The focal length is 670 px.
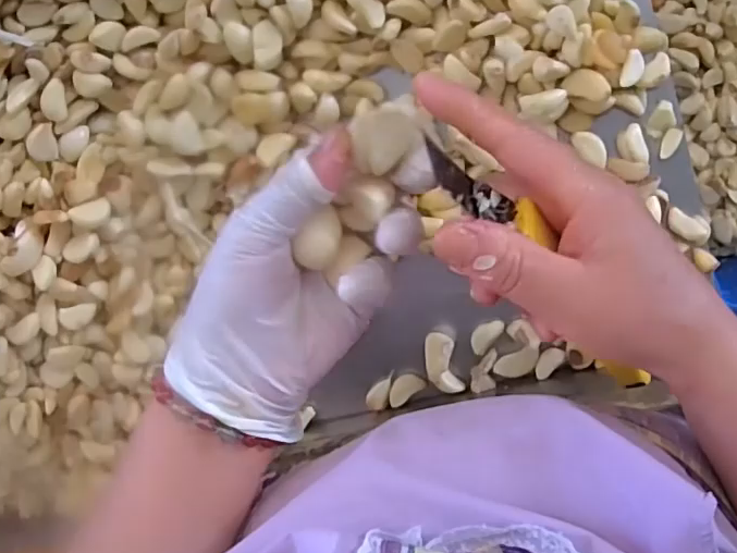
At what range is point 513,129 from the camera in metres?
0.24

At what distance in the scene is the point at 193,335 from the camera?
27.7 centimetres

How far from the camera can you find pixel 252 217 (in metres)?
0.26

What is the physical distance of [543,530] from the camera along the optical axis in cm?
23.2

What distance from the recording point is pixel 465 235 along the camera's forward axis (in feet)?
0.76

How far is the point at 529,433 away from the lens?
269 millimetres

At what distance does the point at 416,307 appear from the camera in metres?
0.43

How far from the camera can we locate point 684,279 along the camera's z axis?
0.23m

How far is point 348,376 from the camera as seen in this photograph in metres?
0.44
